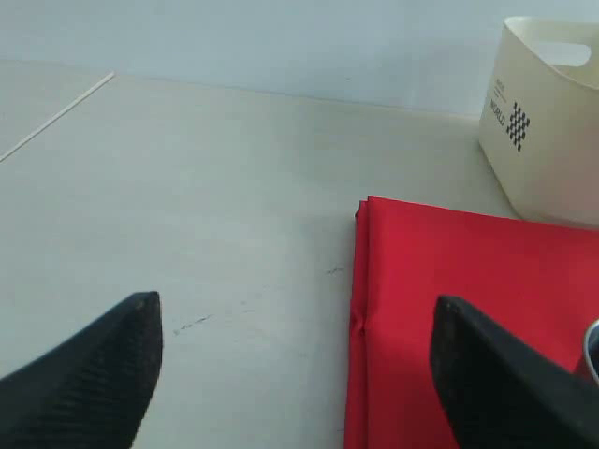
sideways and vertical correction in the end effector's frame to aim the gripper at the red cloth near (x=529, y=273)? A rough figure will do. right by 18 cm / down by 11 cm
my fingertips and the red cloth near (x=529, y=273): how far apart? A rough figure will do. approx. 30 cm
